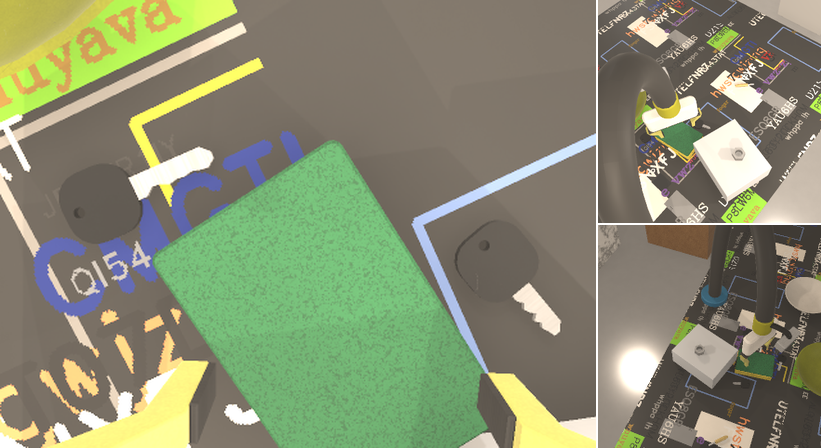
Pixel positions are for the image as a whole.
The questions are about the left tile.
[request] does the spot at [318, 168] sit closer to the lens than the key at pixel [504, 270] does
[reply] Yes
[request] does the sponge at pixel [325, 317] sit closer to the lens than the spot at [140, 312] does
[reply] Yes
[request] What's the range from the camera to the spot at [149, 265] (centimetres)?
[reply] 18.8
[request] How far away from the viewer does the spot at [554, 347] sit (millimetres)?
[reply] 189
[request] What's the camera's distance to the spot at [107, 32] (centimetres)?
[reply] 18.0
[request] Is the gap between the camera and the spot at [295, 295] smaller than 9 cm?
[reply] No
